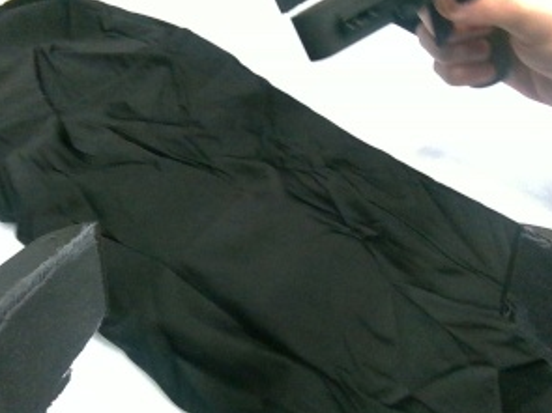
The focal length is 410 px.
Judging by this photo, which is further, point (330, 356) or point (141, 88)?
point (141, 88)

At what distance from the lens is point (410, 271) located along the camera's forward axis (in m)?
0.214

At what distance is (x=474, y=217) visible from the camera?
9.90 inches

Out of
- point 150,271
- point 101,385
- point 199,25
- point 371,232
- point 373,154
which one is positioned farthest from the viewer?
point 199,25

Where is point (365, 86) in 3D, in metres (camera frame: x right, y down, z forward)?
(0.071, -0.096, 0.326)

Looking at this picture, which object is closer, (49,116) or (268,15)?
(49,116)

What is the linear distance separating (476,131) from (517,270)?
0.272 m

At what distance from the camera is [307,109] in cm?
27.1

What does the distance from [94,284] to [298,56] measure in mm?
293

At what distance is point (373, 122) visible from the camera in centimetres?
29.8

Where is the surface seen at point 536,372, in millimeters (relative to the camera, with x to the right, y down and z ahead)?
(123, 79, 193)

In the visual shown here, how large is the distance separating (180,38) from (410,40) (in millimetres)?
247

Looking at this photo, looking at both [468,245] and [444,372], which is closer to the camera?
[444,372]

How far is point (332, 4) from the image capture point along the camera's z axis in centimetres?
17.0

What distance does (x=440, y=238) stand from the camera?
23.4cm

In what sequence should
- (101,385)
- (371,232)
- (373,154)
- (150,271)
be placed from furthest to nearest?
(373,154) > (371,232) > (150,271) > (101,385)

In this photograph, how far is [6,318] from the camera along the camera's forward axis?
0.056m

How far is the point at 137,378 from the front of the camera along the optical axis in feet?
0.503

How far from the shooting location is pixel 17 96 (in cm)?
19.5

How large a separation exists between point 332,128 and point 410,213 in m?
0.076

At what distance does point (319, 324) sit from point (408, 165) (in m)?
0.142

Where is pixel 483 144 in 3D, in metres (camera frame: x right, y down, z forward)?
(0.158, -0.047, 0.312)

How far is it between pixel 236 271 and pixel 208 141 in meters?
0.086
